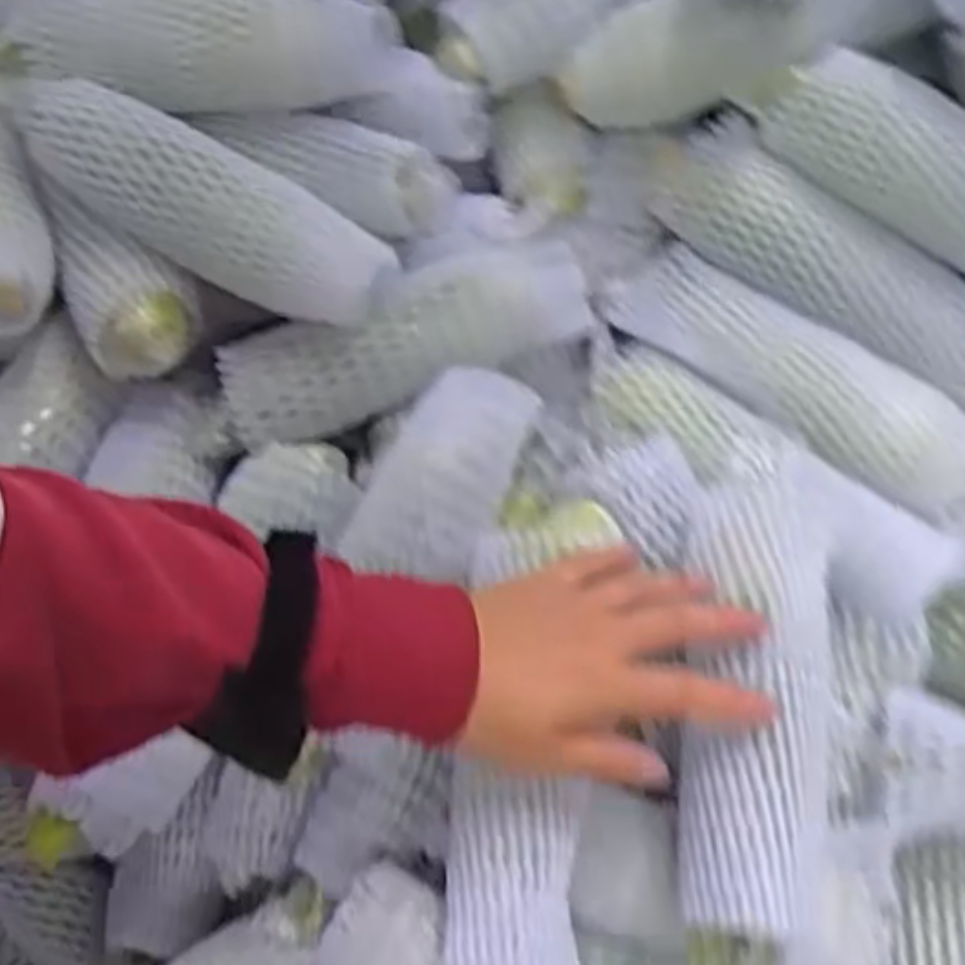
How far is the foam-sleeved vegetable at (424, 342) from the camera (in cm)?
65.4
